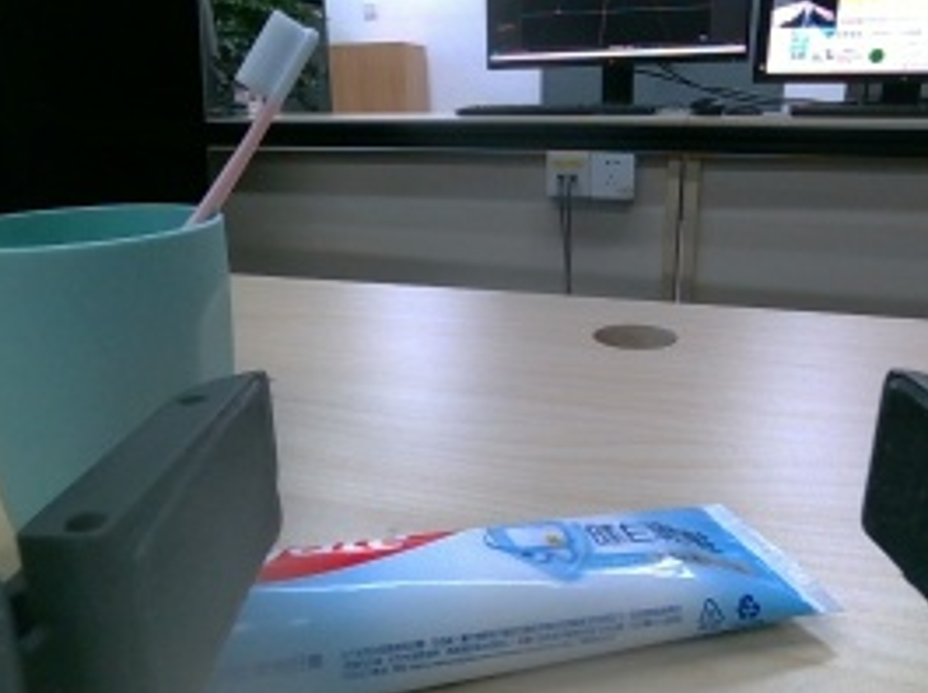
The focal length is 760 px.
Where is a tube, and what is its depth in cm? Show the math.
Pixel: (520, 596)
Edges: (490, 529), (516, 670)
Size in pixels = sqrt((516 - 490)^2 + (670 - 529)^2) = 143 px
Physical size: about 3.6 cm
Distance = focal length * physical size / size in pixels = 760 * 3.6 / 143 = 19.1 cm
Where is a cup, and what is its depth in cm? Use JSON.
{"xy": [68, 337], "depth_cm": 20.6}
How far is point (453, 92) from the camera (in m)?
2.940
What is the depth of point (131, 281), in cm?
20.9
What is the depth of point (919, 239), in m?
1.323
